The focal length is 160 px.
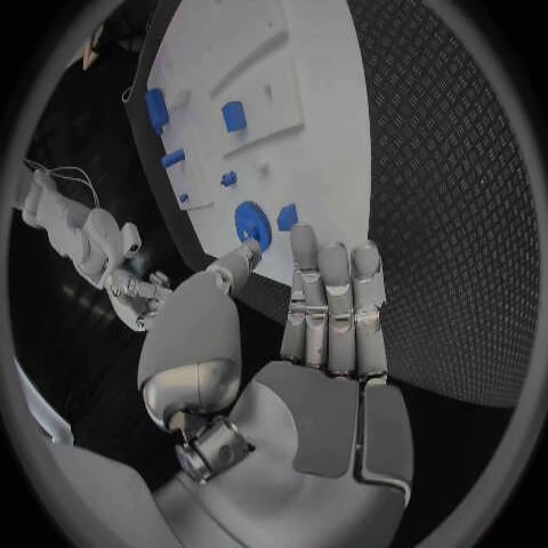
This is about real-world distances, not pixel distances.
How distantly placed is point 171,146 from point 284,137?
0.808ft

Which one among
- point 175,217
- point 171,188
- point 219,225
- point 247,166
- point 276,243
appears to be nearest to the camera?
point 247,166

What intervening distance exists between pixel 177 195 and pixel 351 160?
1.079 feet

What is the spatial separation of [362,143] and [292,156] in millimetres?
62

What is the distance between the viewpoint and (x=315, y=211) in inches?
5.64

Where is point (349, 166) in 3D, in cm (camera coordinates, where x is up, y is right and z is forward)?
(6.9, 5.8, 10.4)

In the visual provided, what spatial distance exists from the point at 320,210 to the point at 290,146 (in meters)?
0.055

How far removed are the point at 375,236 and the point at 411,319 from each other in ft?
0.302

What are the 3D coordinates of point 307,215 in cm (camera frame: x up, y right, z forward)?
(4.8, 3.1, 15.0)

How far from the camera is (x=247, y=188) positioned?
178mm

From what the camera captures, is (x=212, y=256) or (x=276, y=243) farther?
(x=212, y=256)

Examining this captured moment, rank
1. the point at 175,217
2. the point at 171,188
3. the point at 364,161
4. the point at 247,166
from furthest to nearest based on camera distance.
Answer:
the point at 175,217 > the point at 171,188 > the point at 247,166 > the point at 364,161

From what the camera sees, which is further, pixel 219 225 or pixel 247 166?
pixel 219 225

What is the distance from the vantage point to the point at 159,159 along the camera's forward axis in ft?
0.946

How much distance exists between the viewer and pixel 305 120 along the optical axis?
0.102 m

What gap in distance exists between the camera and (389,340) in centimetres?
16.7

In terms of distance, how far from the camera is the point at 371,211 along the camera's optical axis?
115 mm

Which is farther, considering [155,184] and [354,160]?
[155,184]

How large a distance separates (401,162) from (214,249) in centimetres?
33.1

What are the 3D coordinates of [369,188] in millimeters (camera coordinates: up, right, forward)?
(55, 74, 105)

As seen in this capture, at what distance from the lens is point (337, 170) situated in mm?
112

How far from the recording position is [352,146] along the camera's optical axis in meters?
0.095

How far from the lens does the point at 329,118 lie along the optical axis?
0.092 metres
